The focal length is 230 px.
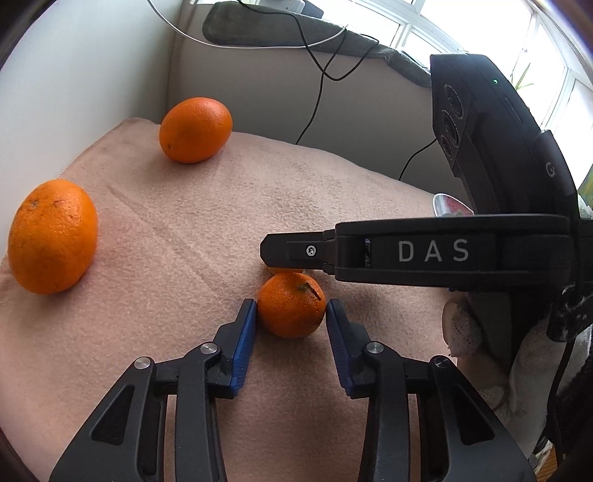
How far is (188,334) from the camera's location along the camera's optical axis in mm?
102

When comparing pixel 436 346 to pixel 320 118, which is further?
pixel 320 118

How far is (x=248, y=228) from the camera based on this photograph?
0.161 metres

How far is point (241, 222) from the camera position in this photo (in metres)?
0.162

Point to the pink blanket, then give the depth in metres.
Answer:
[352, 207], 0.215 metres

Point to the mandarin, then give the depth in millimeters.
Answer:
(291, 309), 105 millimeters

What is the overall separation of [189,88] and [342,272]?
421 millimetres

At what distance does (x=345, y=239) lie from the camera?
6.5 centimetres

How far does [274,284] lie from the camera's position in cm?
11.3

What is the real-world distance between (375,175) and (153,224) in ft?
0.887

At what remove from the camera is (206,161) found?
0.647 feet

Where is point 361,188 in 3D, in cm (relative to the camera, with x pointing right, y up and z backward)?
(7.9, 6.6, -24.6)

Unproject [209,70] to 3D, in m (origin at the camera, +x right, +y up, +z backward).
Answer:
(-0.139, 0.298, -0.281)

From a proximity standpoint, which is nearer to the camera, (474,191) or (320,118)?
(474,191)

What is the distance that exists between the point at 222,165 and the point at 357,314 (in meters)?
0.174

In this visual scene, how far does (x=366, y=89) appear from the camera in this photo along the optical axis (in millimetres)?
312

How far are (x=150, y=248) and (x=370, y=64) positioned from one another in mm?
409

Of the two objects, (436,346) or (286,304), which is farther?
(436,346)

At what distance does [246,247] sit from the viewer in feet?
0.490
